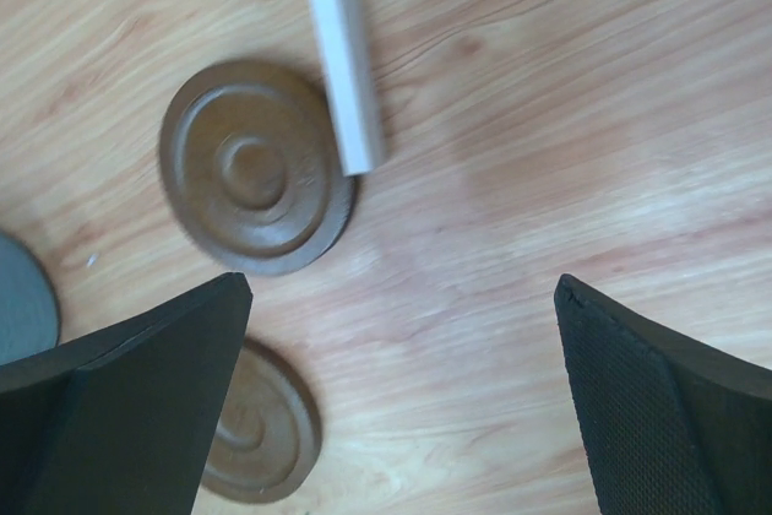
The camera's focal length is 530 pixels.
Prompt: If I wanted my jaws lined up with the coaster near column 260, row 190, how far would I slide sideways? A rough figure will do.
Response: 7 centimetres to the left

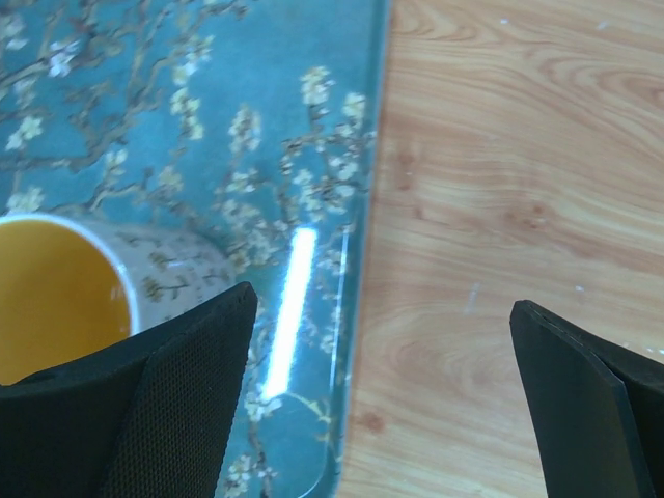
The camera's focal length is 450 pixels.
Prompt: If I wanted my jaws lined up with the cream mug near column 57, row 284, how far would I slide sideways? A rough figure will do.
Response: 17 centimetres to the left

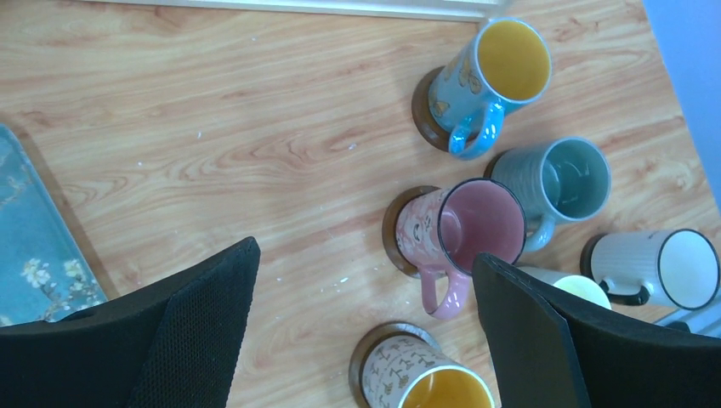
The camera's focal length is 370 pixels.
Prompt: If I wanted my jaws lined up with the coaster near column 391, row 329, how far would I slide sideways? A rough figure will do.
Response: 3 centimetres to the right

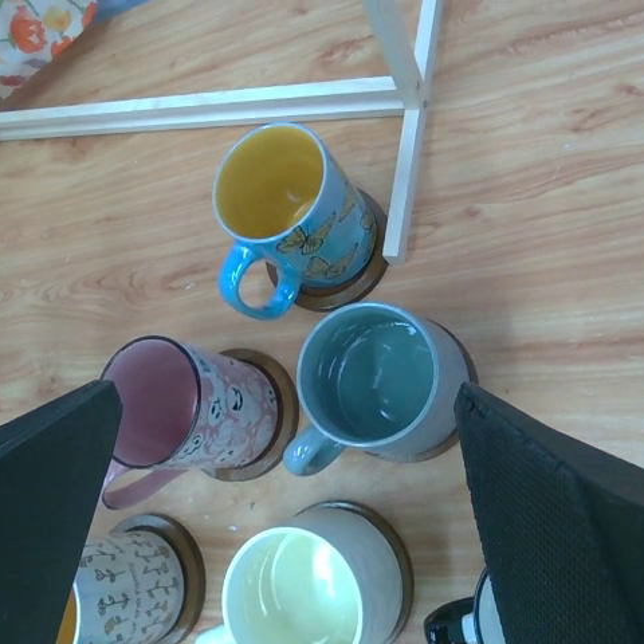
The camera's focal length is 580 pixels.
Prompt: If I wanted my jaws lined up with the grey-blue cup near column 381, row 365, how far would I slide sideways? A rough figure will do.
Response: 6 centimetres to the right

